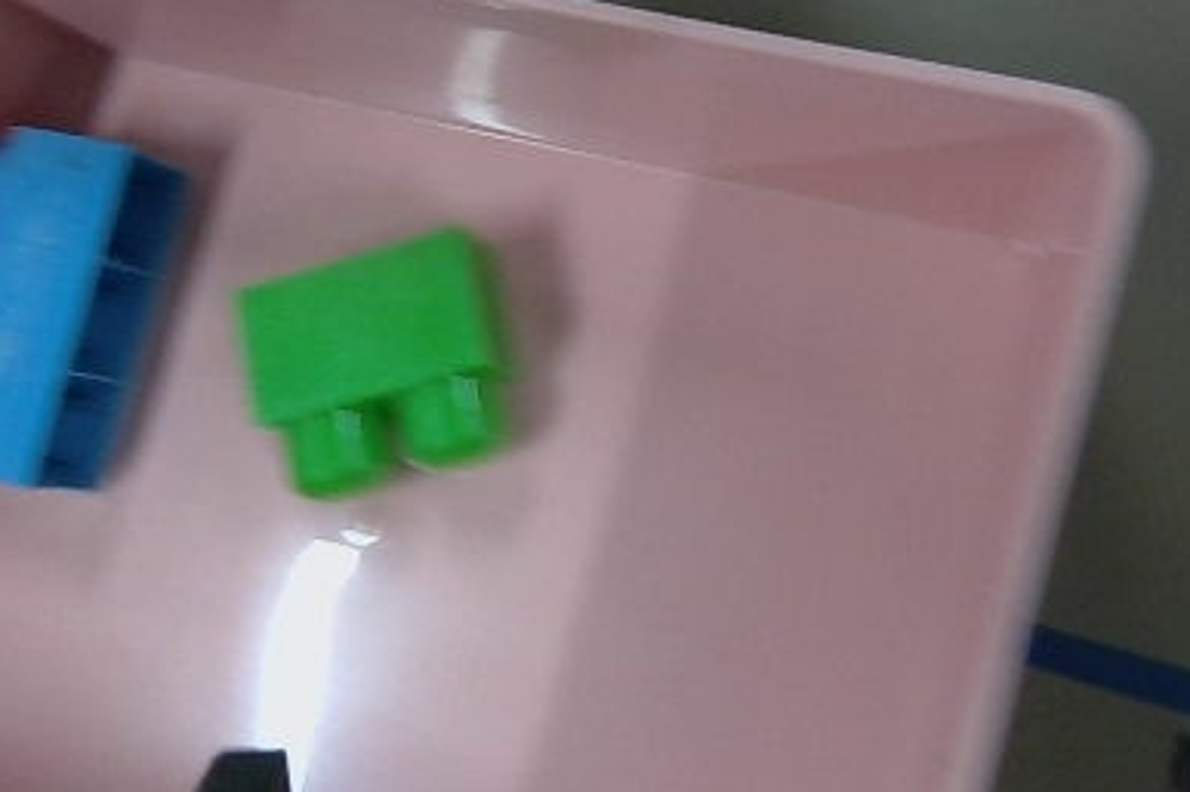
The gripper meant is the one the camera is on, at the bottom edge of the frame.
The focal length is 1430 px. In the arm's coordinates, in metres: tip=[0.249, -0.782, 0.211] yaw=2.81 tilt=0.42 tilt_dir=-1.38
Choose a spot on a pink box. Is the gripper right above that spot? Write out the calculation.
Pink box: pixel (642, 719)
Going straight down, the gripper lands at: (854, 687)
Gap right in the image ≈ -0.053 m
Gap up in the image ≈ -0.008 m
Image right, in the arm's axes = (cos(yaw), sin(yaw)) = (cos(2.81), sin(2.81)) = (-0.946, 0.326)
Image up, in the arm's axes = (-sin(yaw), cos(yaw)) = (-0.326, -0.946)
Move = gap right × image right + gap up × image up = -0.053 × (-0.946, 0.326) + (-0.008) × (-0.326, -0.946) = (0.053, -0.010) m
Goal = tip + move = (0.249, -0.782) + (0.053, -0.010) = (0.302, -0.792) m
Distance to move = √(0.053² + (-0.010)²) = 0.054 m
Lined up (within 0.02 m)? 0.054 ≥ 0.02, so no
